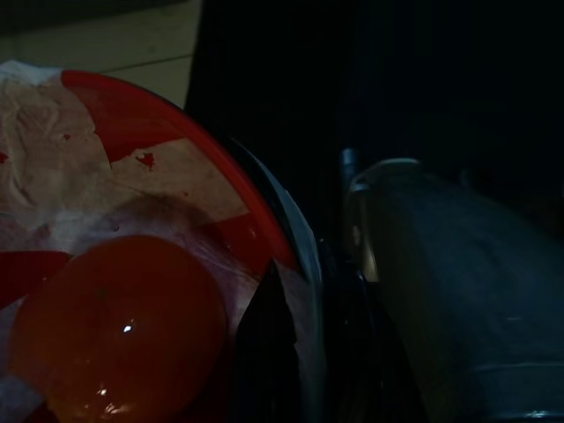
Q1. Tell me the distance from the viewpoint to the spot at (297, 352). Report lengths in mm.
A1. approx. 66 mm

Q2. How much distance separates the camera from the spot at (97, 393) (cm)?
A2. approx. 9.5 cm

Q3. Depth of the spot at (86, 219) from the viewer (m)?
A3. approx. 0.135 m

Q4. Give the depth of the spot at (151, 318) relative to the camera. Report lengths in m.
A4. approx. 0.101 m

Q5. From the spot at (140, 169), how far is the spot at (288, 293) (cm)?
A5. approx. 7.8 cm

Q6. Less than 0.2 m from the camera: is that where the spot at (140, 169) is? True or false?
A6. true

